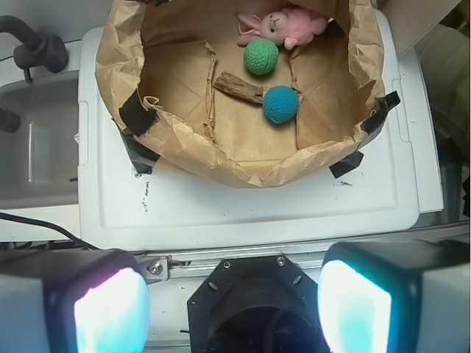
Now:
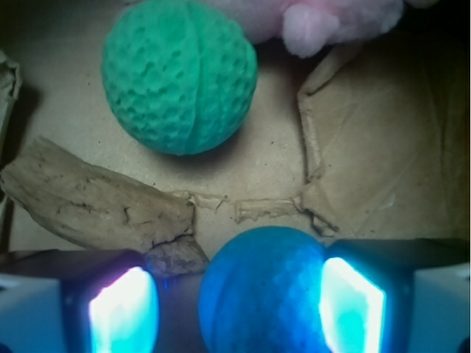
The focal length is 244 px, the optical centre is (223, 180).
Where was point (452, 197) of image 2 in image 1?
[337, 86]
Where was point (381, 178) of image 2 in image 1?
[314, 81]
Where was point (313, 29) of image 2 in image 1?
[291, 43]
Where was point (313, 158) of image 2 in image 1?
[294, 75]
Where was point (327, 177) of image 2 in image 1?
[298, 81]
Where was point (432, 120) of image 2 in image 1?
[330, 64]
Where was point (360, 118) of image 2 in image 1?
[307, 65]
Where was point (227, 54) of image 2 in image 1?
[272, 49]
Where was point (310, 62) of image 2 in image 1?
[292, 50]
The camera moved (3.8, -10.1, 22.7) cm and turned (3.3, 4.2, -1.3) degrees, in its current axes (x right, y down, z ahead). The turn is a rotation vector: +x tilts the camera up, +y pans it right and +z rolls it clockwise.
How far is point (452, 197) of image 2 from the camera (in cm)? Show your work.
Match in image 1: (337, 86)
Lens distortion: too large to triangulate
Depth ≈ 8.0 cm
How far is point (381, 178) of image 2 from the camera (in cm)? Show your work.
Match in image 1: (314, 81)
Lens distortion: too large to triangulate
Depth ≈ 8.2 cm
